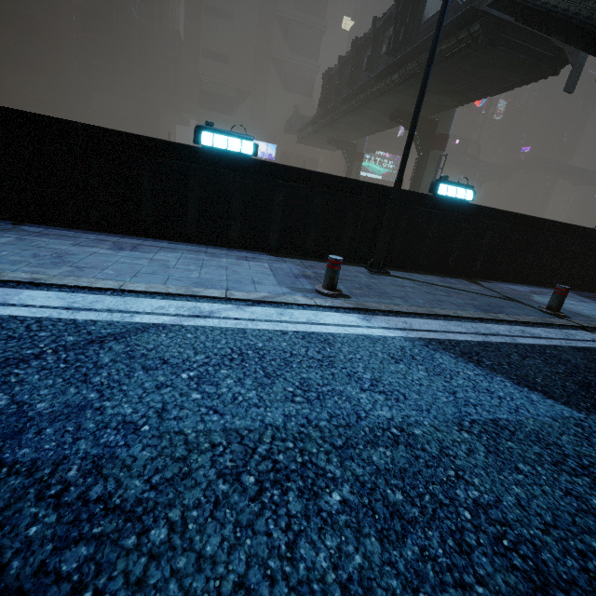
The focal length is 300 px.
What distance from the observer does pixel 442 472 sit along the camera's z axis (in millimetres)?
1809

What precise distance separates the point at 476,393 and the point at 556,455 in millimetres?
691

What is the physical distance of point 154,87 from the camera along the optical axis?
50.8 m

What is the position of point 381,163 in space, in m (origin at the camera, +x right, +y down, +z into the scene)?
(16.41, -26.49, 58.66)

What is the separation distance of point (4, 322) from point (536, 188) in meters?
91.1

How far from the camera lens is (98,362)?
7.31 ft

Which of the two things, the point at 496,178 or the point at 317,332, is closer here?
the point at 317,332

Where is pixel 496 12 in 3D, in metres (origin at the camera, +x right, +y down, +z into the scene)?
(7.38, -10.60, 11.06)

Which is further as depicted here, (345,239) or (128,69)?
(128,69)

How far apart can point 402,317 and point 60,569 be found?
4253 mm

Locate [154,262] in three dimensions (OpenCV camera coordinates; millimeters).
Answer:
(-2352, -586, 4871)

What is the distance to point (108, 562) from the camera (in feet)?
3.71

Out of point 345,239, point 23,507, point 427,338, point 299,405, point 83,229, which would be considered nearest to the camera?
point 23,507

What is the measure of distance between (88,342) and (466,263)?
9.01 meters

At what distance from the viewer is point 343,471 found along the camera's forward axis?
169 cm

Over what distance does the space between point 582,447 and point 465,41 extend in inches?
622

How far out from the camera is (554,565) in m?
1.40

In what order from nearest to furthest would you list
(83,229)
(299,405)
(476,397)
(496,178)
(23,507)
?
(23,507) < (299,405) < (476,397) < (83,229) < (496,178)

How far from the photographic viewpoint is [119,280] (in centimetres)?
385

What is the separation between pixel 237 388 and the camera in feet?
7.28

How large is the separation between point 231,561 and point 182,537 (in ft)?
0.74

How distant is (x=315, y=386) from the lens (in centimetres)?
242

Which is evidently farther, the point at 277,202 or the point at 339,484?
the point at 277,202
